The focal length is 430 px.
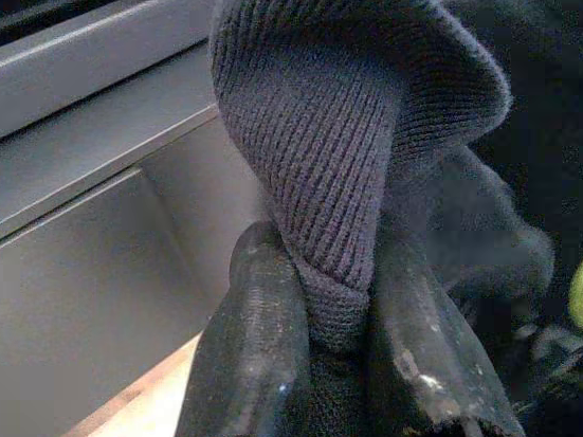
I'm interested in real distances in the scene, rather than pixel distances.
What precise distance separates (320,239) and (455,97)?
36mm

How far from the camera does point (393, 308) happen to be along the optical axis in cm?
6.3

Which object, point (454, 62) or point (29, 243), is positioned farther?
point (29, 243)

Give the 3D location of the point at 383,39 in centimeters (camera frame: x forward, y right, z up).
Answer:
(6.9, 1.5, 2.9)

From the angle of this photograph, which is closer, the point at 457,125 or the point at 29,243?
the point at 457,125

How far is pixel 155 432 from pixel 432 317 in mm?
870

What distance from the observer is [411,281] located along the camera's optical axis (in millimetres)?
65

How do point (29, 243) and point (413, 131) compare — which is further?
point (29, 243)

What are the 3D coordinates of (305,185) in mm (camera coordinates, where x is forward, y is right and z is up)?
(67, 2, 5)

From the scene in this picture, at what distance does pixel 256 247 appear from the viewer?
0.072m

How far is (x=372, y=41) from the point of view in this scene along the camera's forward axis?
69 millimetres

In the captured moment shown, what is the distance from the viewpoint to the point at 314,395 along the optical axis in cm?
7.0

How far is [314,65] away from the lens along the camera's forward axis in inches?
2.69

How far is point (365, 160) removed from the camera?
2.68 inches

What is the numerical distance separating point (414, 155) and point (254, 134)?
31 millimetres

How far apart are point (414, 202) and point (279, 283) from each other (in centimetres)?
4.6

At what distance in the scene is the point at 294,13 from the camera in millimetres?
64
